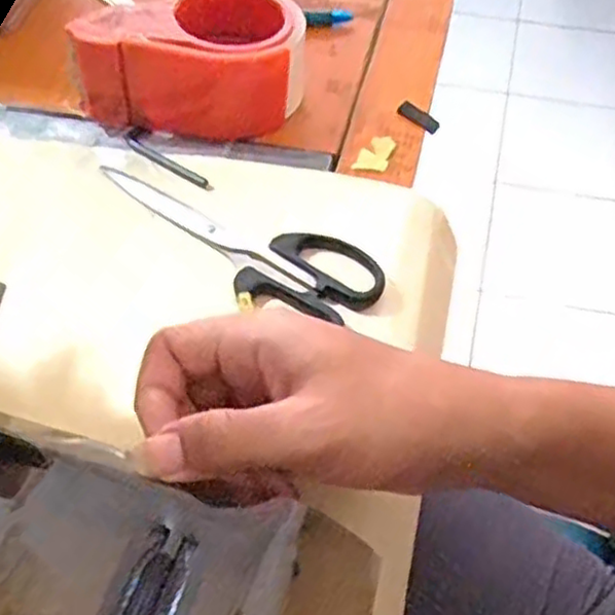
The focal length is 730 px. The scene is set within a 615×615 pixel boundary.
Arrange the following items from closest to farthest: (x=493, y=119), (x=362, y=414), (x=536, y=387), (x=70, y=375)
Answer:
(x=362, y=414)
(x=536, y=387)
(x=70, y=375)
(x=493, y=119)

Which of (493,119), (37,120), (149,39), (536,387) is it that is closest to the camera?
(536,387)

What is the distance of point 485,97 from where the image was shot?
5.896 ft

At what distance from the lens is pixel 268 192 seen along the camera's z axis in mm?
439

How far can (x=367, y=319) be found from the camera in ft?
1.284

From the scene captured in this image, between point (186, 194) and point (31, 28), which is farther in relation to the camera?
point (31, 28)

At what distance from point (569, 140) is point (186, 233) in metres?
1.464

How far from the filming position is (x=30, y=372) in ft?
1.201

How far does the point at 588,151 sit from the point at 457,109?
334 mm

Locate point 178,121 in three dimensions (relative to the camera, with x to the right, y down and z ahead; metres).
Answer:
(-0.082, -0.118, 0.466)

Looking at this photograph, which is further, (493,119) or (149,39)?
(493,119)

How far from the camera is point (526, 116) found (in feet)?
5.657

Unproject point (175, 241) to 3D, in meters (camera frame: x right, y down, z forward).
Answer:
(-0.076, -0.038, 0.422)

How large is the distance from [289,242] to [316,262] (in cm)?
1.9

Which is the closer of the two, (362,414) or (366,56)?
(362,414)

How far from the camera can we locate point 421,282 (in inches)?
16.13

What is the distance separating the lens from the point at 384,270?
408 mm

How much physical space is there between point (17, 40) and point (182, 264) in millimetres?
275

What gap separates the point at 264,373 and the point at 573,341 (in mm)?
1289

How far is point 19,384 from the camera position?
0.362 m

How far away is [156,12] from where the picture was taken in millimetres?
454

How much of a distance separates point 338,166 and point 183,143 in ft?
0.332

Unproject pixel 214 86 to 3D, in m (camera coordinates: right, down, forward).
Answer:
(-0.057, -0.136, 0.452)
